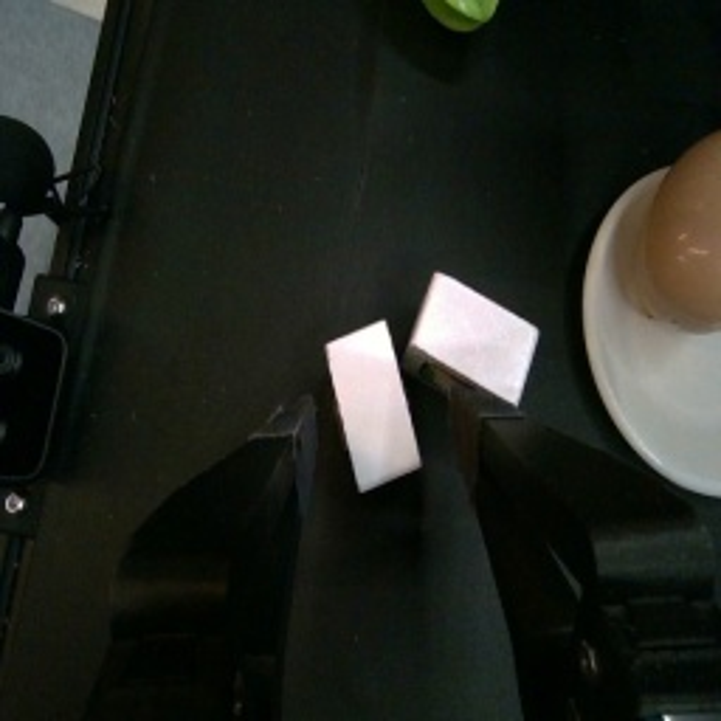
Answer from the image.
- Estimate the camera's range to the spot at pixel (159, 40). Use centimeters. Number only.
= 25.2
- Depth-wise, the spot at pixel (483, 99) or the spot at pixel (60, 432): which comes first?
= spot at pixel (60, 432)
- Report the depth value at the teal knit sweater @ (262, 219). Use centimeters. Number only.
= not visible
